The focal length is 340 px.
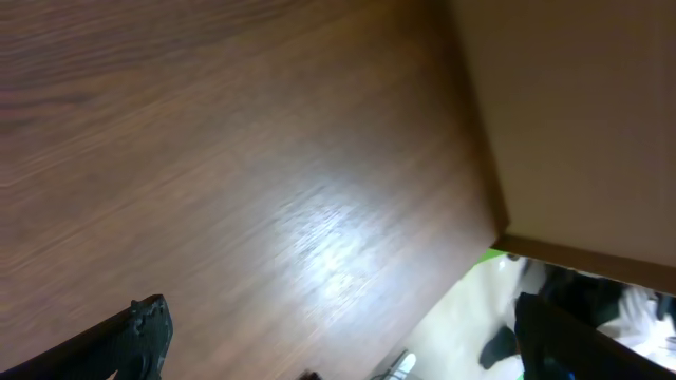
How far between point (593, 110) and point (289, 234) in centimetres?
33.8

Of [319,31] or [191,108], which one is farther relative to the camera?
[319,31]

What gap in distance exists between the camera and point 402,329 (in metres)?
0.421

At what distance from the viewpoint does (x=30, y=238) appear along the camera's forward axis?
22.5 centimetres

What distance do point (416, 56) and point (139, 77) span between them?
0.923 ft

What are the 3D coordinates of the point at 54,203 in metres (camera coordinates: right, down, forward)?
(-0.190, 0.010, 0.230)

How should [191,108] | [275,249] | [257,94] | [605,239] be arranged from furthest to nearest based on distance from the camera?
[605,239]
[275,249]
[257,94]
[191,108]

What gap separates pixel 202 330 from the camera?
0.958ft

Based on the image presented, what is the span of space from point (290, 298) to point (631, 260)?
40.5 centimetres

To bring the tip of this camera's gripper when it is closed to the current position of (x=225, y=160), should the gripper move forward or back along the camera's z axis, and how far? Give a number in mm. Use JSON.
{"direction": "forward", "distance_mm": 193}

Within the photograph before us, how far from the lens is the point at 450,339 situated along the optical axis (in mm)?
1588

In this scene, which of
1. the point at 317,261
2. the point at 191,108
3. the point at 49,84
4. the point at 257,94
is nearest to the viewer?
the point at 49,84

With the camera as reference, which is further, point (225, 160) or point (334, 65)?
point (334, 65)

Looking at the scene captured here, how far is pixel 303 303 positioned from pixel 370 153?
0.554 feet

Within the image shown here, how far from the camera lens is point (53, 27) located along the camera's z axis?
0.221 m

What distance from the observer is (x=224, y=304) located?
300 millimetres

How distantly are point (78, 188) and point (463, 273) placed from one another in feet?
1.451

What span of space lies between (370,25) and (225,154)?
199 millimetres

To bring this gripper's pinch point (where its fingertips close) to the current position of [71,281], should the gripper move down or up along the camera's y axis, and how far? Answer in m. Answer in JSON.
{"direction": "down", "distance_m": 0.031}

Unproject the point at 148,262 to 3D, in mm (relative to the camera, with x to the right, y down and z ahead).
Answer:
(-145, 57, 264)

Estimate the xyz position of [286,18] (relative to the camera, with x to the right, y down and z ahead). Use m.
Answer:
(-0.043, -0.151, 0.303)

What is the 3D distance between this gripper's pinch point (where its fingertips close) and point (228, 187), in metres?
0.219

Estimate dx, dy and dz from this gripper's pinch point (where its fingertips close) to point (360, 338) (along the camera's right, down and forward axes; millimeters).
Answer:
(29, 135, 292)

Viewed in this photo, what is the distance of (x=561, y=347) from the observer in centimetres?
7.5

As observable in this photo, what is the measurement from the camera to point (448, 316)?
5.125 ft

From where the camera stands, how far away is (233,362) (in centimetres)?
31.0

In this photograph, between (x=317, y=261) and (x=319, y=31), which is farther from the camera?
(x=317, y=261)
